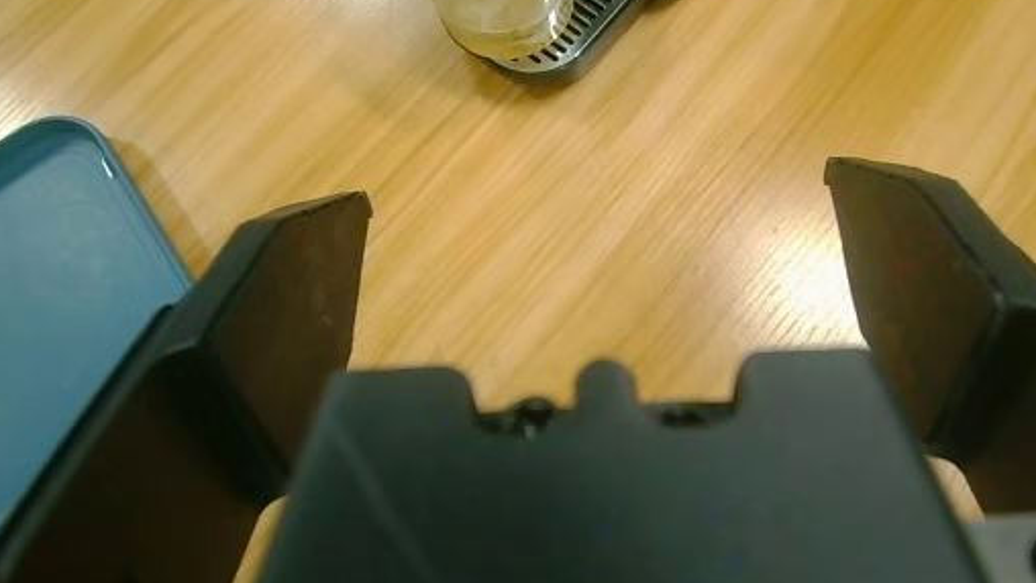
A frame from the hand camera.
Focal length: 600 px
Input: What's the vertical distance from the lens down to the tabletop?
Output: It's 279 mm up.
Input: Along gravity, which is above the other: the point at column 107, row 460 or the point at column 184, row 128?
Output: It's the point at column 107, row 460.
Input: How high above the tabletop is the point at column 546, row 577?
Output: It's 231 mm up.
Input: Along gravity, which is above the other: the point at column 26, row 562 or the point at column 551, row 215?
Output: The point at column 26, row 562 is higher.
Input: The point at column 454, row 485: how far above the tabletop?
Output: It's 226 mm up.
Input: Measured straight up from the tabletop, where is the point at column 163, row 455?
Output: Its height is 204 mm.
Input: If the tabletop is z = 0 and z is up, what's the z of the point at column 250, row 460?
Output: It's 190 mm up.
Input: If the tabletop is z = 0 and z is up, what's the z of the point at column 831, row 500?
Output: It's 228 mm up.
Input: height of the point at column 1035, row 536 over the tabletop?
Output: It's 224 mm up.
